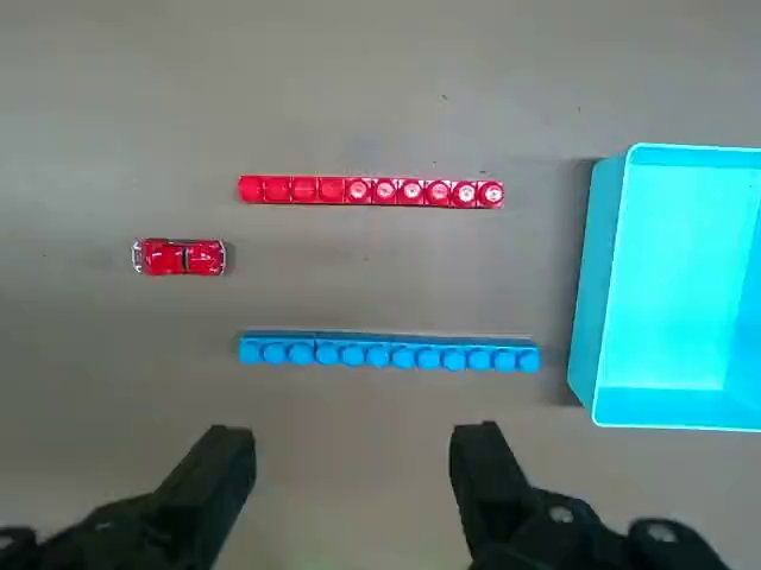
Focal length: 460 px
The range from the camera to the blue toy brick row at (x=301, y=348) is 56 cm.
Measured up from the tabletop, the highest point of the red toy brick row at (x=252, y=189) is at 5 cm.
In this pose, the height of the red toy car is 4 cm.
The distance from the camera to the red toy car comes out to 56 cm.
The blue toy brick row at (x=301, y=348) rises 5 cm from the tabletop.
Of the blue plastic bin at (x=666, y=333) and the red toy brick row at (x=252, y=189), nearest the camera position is the red toy brick row.
